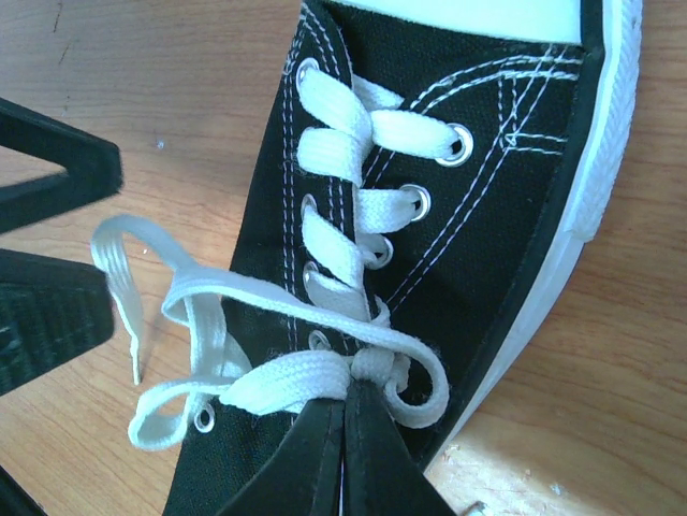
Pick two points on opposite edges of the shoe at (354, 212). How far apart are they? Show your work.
Real size ~ 9.0 cm
Opposite edges: (266, 132), (514, 359)
Apparent size = sqrt((514 - 266)**2 + (359 - 132)**2) = 336 px
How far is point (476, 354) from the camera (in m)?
0.095
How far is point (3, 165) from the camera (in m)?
0.267
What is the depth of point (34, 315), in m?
0.071
